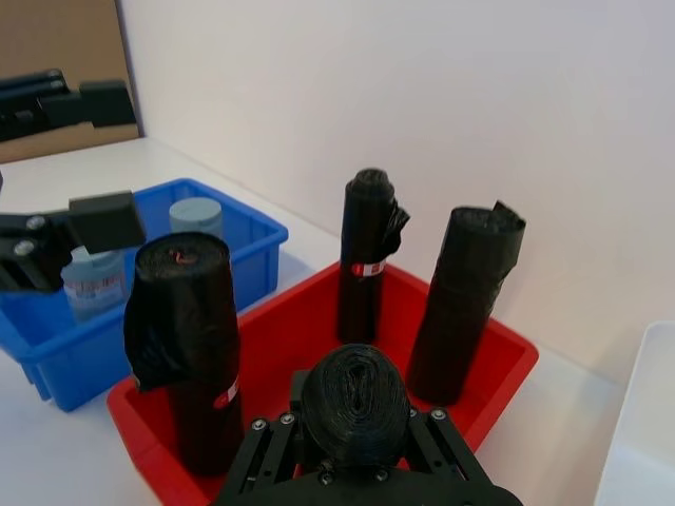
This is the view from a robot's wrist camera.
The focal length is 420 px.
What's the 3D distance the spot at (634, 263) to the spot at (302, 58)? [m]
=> 0.390 meters.
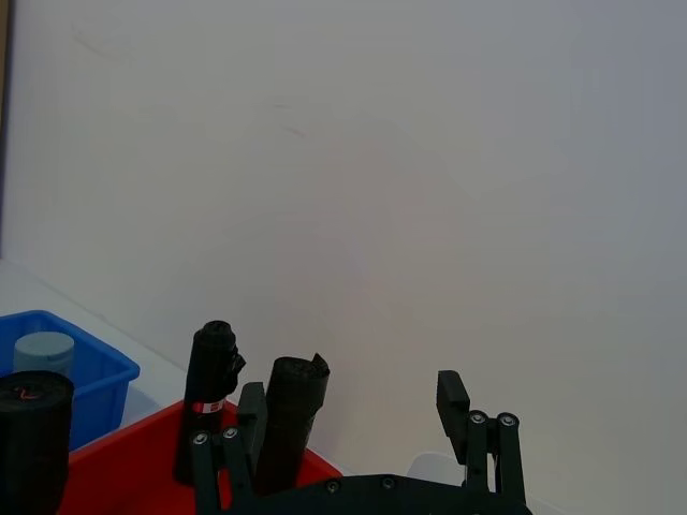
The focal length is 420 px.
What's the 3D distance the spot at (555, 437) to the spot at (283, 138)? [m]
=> 0.412 meters.
